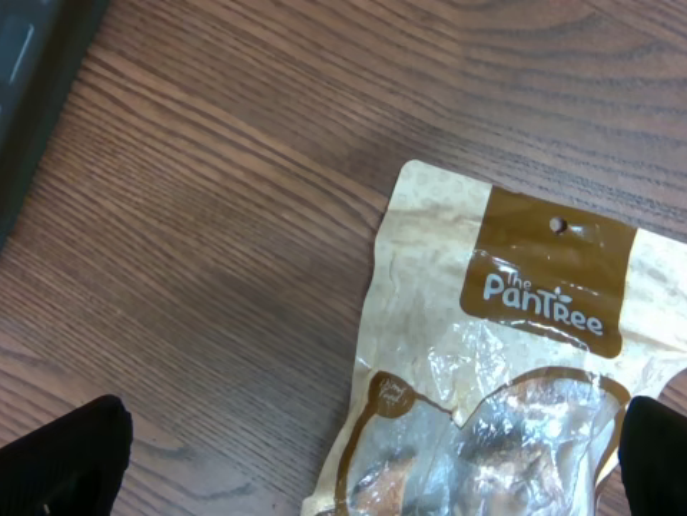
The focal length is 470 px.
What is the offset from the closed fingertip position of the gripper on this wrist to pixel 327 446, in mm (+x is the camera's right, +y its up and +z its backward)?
(-12, -61, -139)

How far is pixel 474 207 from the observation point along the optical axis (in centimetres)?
21.5

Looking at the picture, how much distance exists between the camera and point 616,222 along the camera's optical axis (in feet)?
0.685

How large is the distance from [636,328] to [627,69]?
11.9 centimetres

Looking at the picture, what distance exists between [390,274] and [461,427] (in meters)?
0.075

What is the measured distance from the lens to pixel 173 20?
241 millimetres

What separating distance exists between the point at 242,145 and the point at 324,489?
17.0 centimetres

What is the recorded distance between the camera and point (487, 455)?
200 millimetres

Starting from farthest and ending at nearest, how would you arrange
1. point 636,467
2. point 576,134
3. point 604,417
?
point 576,134, point 604,417, point 636,467

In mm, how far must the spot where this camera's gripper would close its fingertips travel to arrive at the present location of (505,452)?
133

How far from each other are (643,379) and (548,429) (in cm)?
4.5

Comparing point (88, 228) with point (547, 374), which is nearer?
point (547, 374)

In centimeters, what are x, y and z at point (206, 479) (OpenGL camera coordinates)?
(-7.1, -11.6, -24.5)

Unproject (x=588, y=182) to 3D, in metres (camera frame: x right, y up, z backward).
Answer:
(0.115, 0.035, -0.211)

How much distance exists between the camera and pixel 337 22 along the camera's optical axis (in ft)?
0.747

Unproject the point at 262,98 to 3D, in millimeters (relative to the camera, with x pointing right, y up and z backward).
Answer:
(-40, 80, -234)

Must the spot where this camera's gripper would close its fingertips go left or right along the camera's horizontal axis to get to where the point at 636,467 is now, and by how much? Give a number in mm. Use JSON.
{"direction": "right", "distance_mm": 47}

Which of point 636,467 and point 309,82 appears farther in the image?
point 309,82

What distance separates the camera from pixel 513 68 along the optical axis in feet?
0.706

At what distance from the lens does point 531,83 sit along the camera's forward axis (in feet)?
0.702

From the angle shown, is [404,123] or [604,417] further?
[404,123]

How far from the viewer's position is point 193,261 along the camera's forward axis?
24.2 cm

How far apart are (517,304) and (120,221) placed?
201 millimetres

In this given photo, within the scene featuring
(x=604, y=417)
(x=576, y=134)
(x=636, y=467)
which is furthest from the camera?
(x=576, y=134)

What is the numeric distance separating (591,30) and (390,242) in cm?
13.7

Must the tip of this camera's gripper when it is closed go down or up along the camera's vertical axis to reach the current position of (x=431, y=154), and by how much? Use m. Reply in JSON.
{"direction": "up", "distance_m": 0.084}

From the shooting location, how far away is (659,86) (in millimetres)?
205
